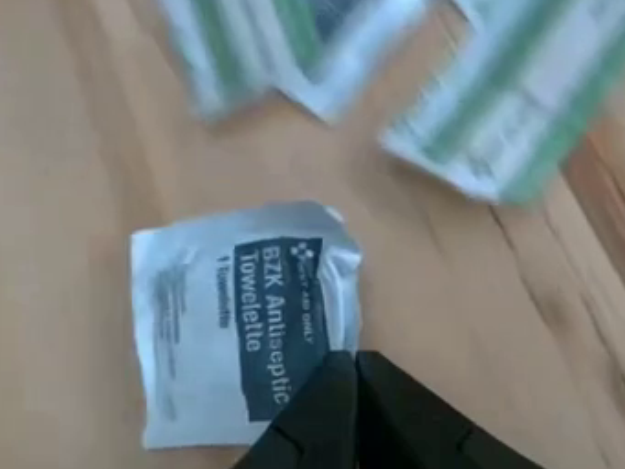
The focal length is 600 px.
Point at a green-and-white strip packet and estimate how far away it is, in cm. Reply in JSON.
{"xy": [490, 130], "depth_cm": 13.4}
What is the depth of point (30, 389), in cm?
14.0
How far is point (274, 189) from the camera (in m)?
0.141
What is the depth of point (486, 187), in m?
0.130
